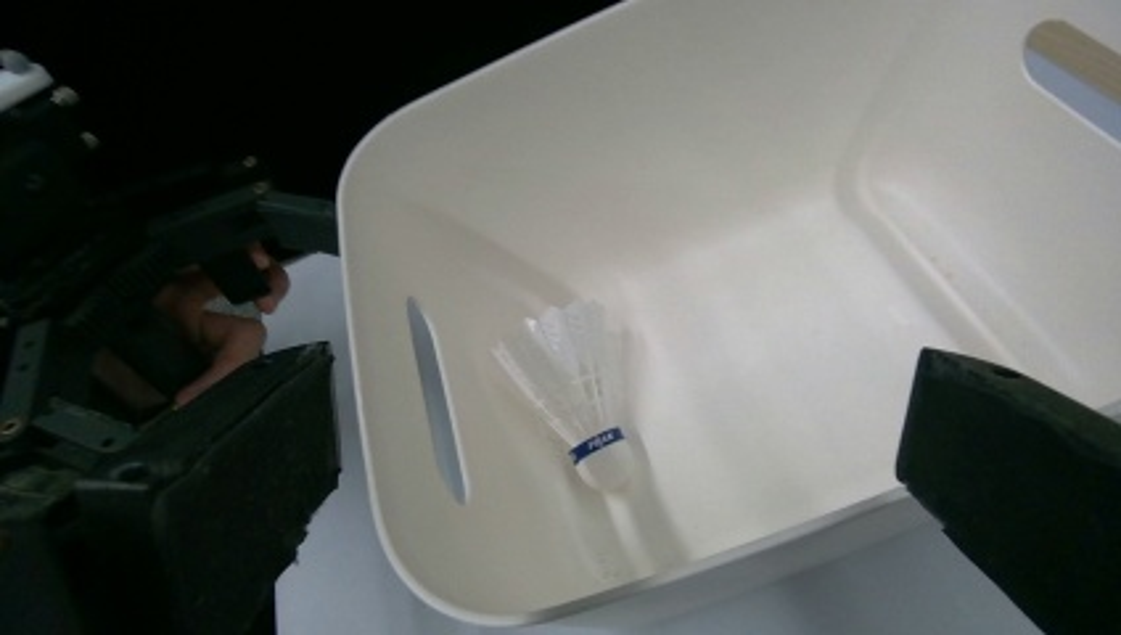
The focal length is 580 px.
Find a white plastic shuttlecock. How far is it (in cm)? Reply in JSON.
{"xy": [559, 358], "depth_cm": 26.3}
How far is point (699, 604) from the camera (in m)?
0.230
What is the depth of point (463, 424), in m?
0.213
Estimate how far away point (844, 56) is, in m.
0.255
